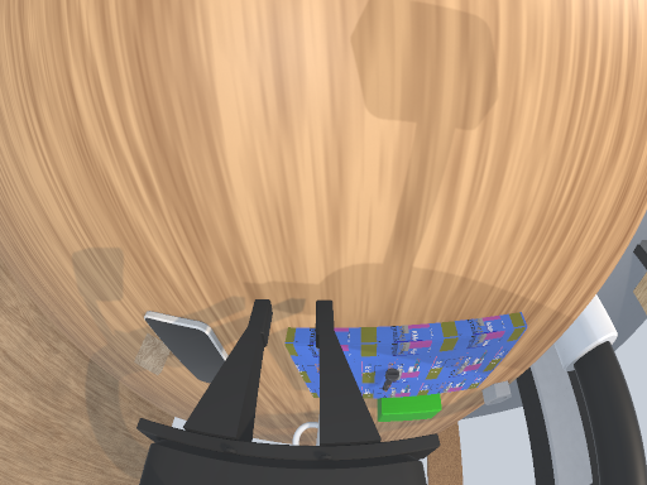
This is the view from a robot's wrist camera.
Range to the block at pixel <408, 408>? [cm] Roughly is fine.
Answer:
24 cm.
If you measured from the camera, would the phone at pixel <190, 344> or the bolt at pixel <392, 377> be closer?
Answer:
The bolt.
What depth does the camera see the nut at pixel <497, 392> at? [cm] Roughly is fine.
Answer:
25 cm.
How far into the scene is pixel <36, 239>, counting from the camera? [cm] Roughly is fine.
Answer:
17 cm.
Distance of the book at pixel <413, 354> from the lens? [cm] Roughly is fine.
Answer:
18 cm.
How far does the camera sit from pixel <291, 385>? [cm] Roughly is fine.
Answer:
28 cm.
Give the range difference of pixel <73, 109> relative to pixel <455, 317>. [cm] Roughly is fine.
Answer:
-8 cm.
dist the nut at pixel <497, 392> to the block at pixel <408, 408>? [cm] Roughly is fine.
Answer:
14 cm.
